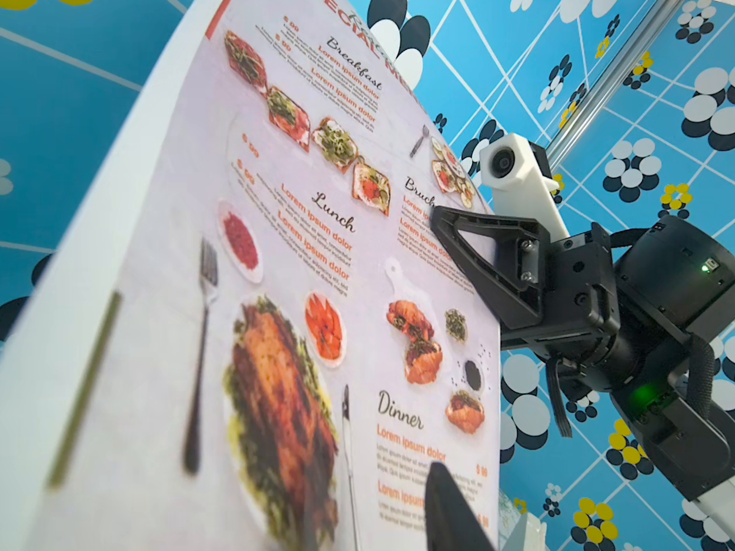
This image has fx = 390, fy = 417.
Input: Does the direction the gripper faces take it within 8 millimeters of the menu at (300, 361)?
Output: no
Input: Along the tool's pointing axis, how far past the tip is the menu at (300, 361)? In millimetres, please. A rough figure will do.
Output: 36 millimeters in the pointing direction.
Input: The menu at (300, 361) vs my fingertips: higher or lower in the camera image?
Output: In the camera image, the menu at (300, 361) appears higher than the fingertips.
